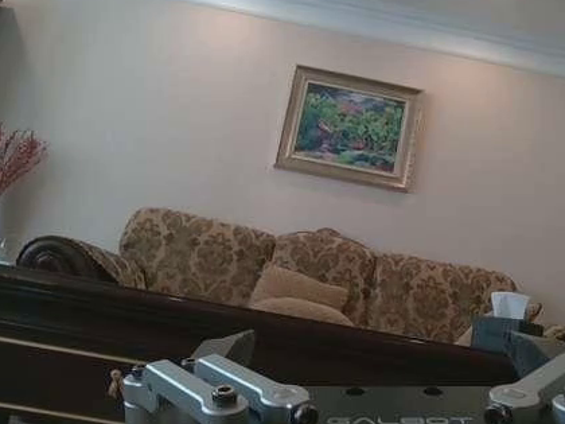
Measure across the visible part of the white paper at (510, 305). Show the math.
Real size ≈ 7.9 cm
Endpoints: (493, 305), (526, 305)
Apparent size = 526 − 493 = 33 px
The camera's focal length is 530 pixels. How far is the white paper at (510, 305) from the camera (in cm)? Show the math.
Depth = focal length × real size / apparent size = 530 × 7.9 / 33 = 126.9 cm
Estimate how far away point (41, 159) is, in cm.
295.4
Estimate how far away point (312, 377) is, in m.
0.802
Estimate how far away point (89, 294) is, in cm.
76.6
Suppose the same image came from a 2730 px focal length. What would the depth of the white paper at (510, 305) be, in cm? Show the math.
Depth = focal length × real size / apparent size = 2730 × 7.9 / 33 = 653.5 cm
